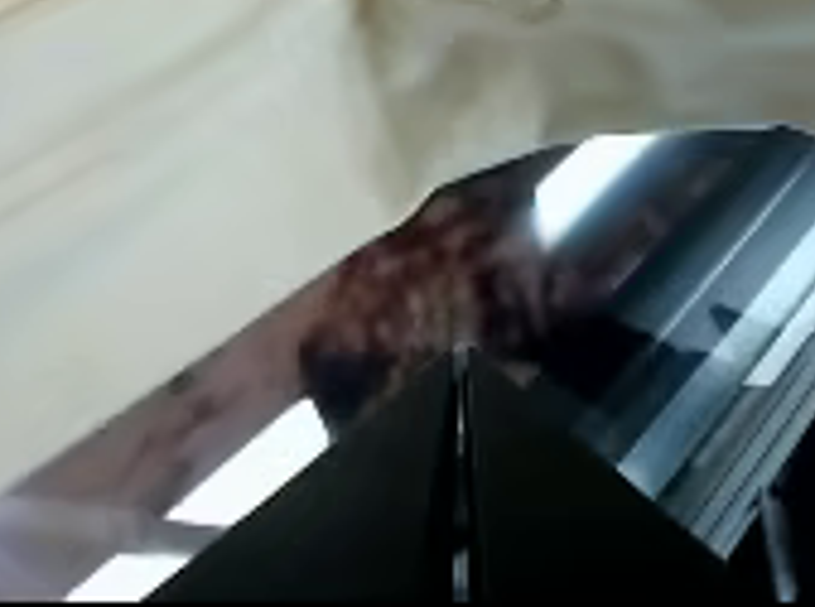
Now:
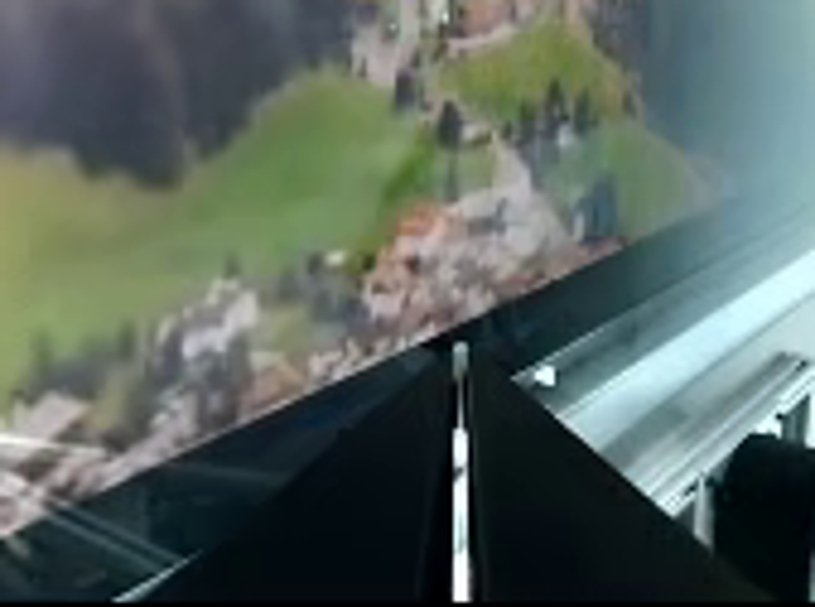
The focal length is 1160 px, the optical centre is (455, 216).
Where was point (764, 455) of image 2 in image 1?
out of view
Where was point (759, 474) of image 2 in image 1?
out of view
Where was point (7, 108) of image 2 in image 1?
out of view
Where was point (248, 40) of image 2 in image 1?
out of view
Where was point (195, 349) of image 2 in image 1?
out of view
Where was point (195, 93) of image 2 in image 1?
out of view
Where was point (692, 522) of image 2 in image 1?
[767, 528]
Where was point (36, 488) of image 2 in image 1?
out of view
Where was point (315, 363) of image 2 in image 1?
out of view
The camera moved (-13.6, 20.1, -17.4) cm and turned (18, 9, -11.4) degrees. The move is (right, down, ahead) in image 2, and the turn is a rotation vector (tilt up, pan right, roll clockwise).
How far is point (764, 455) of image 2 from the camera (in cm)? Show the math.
Same point in image 1: out of view, so can't triangulate
Depth ≈ 80.9 cm
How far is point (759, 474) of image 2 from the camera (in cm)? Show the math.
Same point in image 1: out of view, so can't triangulate
Depth ≈ 79.6 cm
